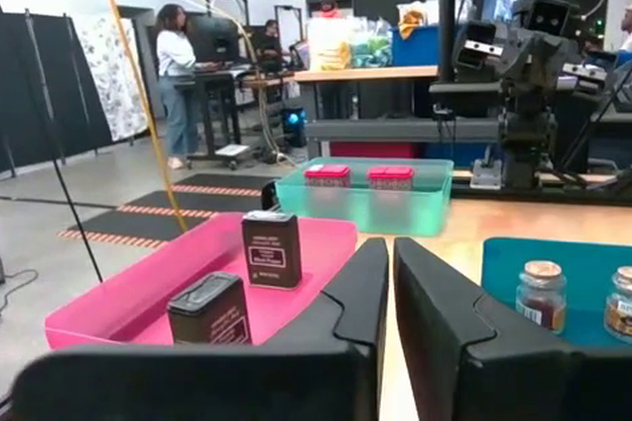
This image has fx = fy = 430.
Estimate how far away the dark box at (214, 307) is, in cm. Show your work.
Real size ≈ 6.2 cm
Opposite edges: (167, 307), (245, 307)
Apparent size = 245 - 167 = 78 px
Distance = focal length * real size / apparent size = 430 * 6.2 / 78 = 34.2 cm
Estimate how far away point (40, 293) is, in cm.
231.2
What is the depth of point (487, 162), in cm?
85.6
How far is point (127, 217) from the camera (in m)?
3.336
